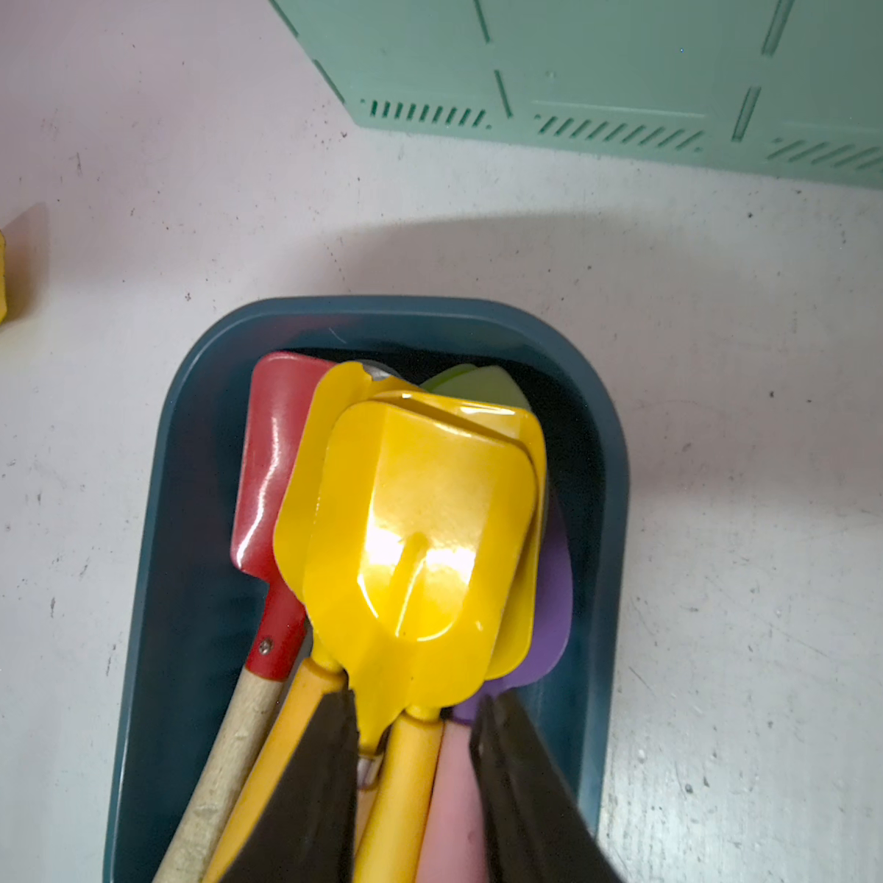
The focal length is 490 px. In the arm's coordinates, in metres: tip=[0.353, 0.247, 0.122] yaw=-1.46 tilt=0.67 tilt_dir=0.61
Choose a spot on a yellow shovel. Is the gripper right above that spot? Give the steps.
Yellow shovel: pixel (419, 535)
Where the gripper would land: (502, 640)
Offset right in the picture ≈ -0.025 m
Offset up in the picture ≈ 0.030 m
Picture right, in the arm's axes = (cos(yaw), sin(yaw)) = (cos(-1.46), sin(-1.46)) = (0.111, -0.994)
Picture up, in the arm's axes = (-sin(yaw), cos(yaw)) = (0.994, 0.111)
Move = offset right × picture right + offset up × picture up = -0.025 × (0.111, -0.994) + 0.030 × (0.994, 0.111) = (0.027, 0.028) m
New position = tip + move = (0.353, 0.247) + (0.027, 0.028) = (0.380, 0.275) m
Length of the move = √(0.027² + 0.028²) = 0.039 m
Lined up (within 0.02 m)? 0.039 ≥ 0.02, so no
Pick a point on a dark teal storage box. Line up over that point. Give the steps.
Dark teal storage box: pixel (182, 535)
Where the gripper would land: (502, 640)
Offset right in the picture ≈ -0.130 m
Offset up in the picture ≈ 0.026 m
Picture right, in the arm's axes = (cos(yaw), sin(yaw)) = (cos(-1.46), sin(-1.46)) = (0.111, -0.994)
Picture up, in the arm's axes = (-sin(yaw), cos(yaw)) = (0.994, 0.111)
Move = offset right × picture right + offset up × picture up = -0.130 × (0.111, -0.994) + 0.026 × (0.994, 0.111) = (0.011, 0.132) m
New position = tip + move = (0.353, 0.247) + (0.011, 0.132) = (0.364, 0.379) m
Length of the move = √(0.011² + 0.132²) = 0.132 m
Already lined up (within 0.02 m)? 0.132 ≥ 0.02, so no
